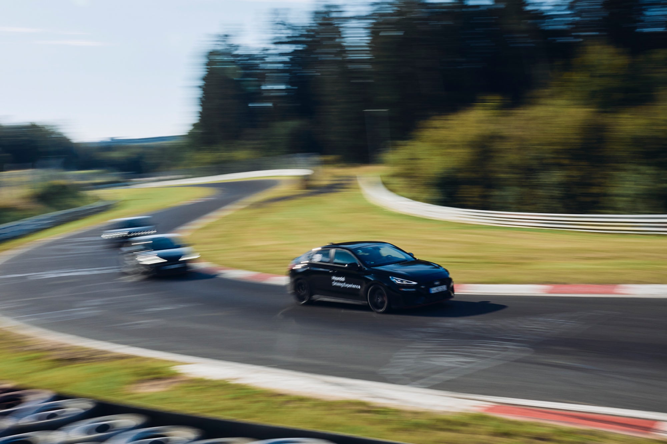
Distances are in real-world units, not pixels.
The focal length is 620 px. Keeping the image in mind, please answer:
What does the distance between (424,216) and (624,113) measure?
1019 cm

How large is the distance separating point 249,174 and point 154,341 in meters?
59.5

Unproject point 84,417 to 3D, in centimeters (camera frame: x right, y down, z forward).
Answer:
(-244, 191, 605)

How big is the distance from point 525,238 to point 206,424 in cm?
1759

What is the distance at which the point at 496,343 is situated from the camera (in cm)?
930

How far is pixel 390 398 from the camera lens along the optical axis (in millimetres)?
7223

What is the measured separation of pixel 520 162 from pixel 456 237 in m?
9.34

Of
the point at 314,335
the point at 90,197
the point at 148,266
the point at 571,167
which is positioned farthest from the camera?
the point at 90,197

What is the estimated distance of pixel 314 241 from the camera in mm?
24453

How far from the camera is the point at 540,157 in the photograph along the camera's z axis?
1155 inches

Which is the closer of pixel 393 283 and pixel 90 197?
pixel 393 283

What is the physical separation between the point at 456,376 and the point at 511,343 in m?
1.72

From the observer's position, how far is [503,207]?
30859 mm

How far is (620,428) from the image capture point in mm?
5879

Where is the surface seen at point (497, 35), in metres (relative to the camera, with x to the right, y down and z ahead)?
(20.27, -23.16, 76.69)

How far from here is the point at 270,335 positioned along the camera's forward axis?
36.2 ft

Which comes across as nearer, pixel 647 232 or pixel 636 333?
pixel 636 333

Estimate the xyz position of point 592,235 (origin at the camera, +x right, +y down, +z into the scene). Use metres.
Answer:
(8.94, 0.46, 21.41)

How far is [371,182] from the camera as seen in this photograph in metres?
42.1

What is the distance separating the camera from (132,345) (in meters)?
11.0

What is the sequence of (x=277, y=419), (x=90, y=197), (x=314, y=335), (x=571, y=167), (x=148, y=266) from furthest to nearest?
(x=90, y=197), (x=571, y=167), (x=148, y=266), (x=314, y=335), (x=277, y=419)

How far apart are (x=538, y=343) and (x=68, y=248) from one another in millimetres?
24945
